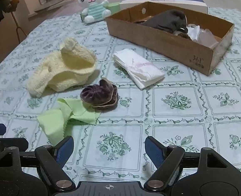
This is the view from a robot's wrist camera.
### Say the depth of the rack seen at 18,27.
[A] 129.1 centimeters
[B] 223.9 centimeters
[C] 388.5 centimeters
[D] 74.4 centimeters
[A] 129.1 centimeters

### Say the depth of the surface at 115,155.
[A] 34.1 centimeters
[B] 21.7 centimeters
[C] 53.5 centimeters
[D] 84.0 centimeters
[B] 21.7 centimeters

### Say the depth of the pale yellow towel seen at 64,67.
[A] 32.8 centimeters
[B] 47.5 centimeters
[A] 32.8 centimeters

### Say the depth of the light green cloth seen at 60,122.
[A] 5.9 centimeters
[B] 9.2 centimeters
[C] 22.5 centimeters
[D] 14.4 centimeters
[C] 22.5 centimeters

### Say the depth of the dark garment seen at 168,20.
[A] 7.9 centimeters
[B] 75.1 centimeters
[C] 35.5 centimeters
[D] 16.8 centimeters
[C] 35.5 centimeters

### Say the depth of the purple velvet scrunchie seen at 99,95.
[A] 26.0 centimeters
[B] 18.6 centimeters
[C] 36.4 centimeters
[A] 26.0 centimeters

